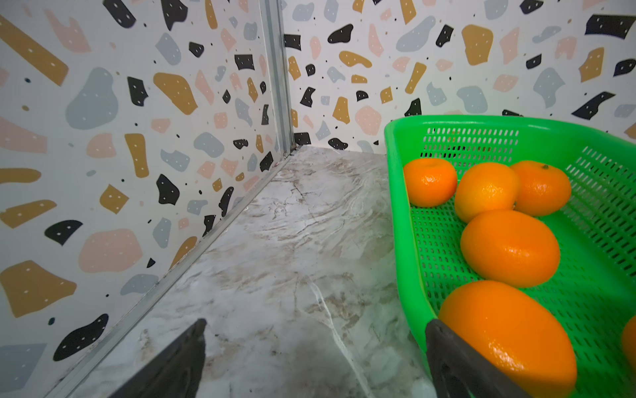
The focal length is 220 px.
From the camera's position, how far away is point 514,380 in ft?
0.402

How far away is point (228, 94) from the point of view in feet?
1.288

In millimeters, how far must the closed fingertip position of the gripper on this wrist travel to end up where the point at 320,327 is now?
129

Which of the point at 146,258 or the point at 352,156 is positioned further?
the point at 352,156

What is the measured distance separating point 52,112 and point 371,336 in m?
0.348

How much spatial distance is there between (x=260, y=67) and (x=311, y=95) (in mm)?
116

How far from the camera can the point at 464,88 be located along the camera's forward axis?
39.6cm

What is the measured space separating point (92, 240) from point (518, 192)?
485mm

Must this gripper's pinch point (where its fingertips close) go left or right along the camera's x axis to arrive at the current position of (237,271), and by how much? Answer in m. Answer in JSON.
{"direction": "left", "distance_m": 0.092}

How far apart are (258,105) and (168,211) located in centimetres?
26.6

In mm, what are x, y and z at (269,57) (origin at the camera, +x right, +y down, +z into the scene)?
(-90, -284, 453)

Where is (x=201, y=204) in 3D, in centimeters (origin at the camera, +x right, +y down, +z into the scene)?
(-19.1, -0.4, 37.8)

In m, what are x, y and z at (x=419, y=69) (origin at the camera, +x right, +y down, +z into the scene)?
(0.191, -0.233, 0.405)

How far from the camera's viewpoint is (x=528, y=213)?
280mm

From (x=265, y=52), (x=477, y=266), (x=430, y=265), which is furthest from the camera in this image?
(x=265, y=52)

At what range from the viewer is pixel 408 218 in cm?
16.3

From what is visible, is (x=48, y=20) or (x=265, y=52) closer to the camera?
(x=48, y=20)

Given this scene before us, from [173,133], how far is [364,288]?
31.8cm

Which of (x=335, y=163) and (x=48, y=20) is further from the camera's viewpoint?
(x=335, y=163)

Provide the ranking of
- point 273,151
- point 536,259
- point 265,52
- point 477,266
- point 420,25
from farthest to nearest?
point 273,151 > point 265,52 > point 420,25 > point 477,266 > point 536,259

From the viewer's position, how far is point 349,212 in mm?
336

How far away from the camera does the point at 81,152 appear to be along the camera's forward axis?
8.89 inches

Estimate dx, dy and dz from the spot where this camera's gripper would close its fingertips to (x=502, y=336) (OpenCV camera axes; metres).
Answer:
(0.113, 0.022, 0.039)

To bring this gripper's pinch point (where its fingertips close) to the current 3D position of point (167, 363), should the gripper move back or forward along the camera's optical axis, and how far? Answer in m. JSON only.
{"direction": "back", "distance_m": 0.023}

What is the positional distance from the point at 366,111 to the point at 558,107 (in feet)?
1.033

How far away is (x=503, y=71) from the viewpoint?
36.9 centimetres

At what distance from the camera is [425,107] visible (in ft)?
1.417
